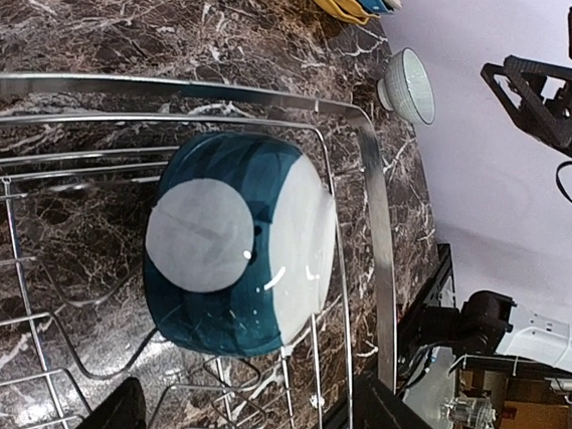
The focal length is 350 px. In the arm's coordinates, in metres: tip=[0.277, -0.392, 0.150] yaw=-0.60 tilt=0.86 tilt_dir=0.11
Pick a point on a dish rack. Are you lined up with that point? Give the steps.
Dish rack: at (224, 386)
Spot straight below the gripper: (103, 317)
Error right in the picture ~ 0.092 m
Error up in the picture ~ -0.068 m
Picture right, in the arm's axes = (cos(yaw), sin(yaw)) = (cos(-0.60), sin(-0.60)) = (0.825, -0.565)
Picture up, in the arm's axes = (-sin(yaw), cos(yaw)) = (0.565, 0.825)
Move = error right * picture right + error up * picture up = 0.092 * (0.825, -0.565) + (-0.068) * (0.565, 0.825) = (0.037, -0.108) m
Target = tip + move = (0.277, -0.392) + (0.037, -0.108) = (0.314, -0.500) m
Length of the move = sqrt(0.037**2 + (-0.108)**2) = 0.114 m
Lined up (within 0.02 m)? 0.114 >= 0.02, so no
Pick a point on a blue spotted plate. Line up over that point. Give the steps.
Blue spotted plate: at (378, 8)
Spot straight below the gripper: (103, 317)
Error right in the picture ~ 0.266 m
Error up in the picture ~ 0.316 m
Picture right, in the arm's axes = (cos(yaw), sin(yaw)) = (cos(-0.60), sin(-0.60)) = (0.825, -0.565)
Picture up, in the arm's axes = (-sin(yaw), cos(yaw)) = (0.565, 0.825)
Move = error right * picture right + error up * picture up = 0.266 * (0.825, -0.565) + 0.316 * (0.565, 0.825) = (0.398, 0.110) m
Target = tip + move = (0.277, -0.392) + (0.398, 0.110) = (0.675, -0.282) m
Length of the move = sqrt(0.398**2 + 0.110**2) = 0.413 m
Lined up already (within 0.02 m)? 0.413 >= 0.02, so no
